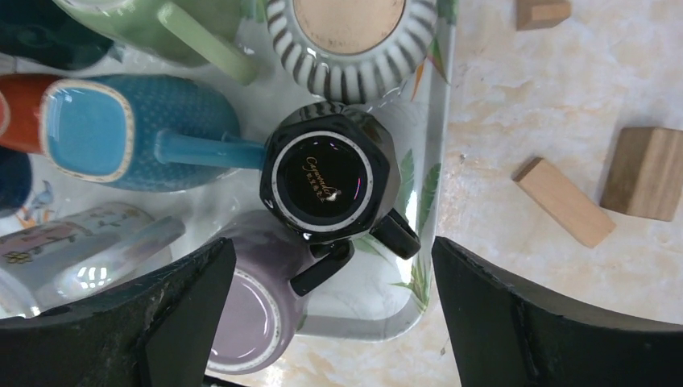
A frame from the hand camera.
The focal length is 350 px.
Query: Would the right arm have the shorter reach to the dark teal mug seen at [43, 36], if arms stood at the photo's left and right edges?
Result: no
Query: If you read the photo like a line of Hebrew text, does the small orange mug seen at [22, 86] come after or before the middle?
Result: after
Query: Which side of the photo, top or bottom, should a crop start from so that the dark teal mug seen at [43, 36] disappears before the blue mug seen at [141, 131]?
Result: top
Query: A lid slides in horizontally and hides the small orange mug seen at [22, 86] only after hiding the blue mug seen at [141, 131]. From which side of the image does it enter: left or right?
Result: right
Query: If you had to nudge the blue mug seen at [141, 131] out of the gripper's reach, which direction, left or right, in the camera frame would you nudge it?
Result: left
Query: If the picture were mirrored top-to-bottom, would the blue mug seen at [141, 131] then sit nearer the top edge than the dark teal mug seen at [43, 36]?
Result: yes
